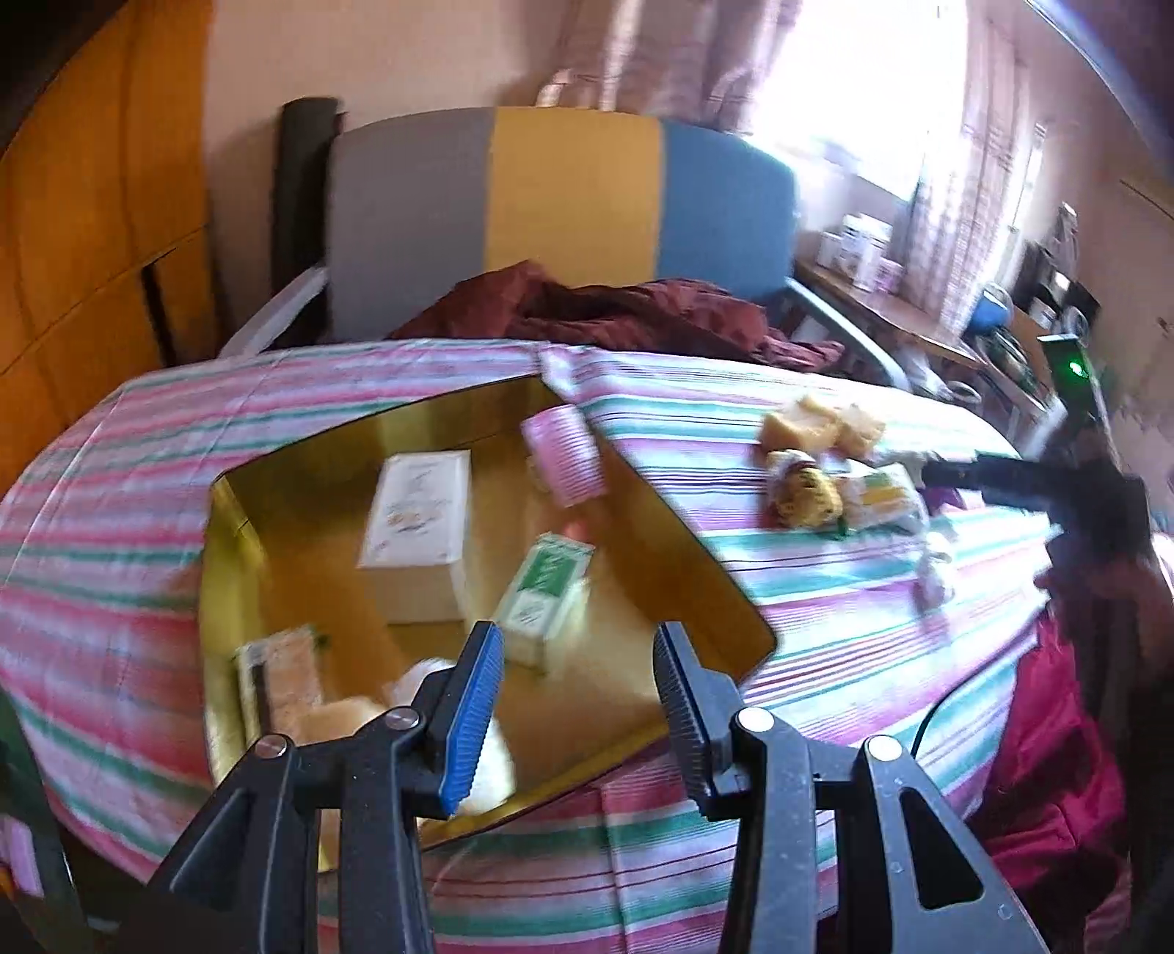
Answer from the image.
Where should a highlight box go to cover the brown bar, right or left?
Left

Would cropping away the right half of this picture keep the brown bar in view?
Yes

Picture a shutter sliding down over the image from the top. Which gets covered first: the brown bar or the pink roller?
The pink roller

If you slide a card upward over the picture from the bottom, which of the pink roller or the brown bar disappears sooner?
The brown bar

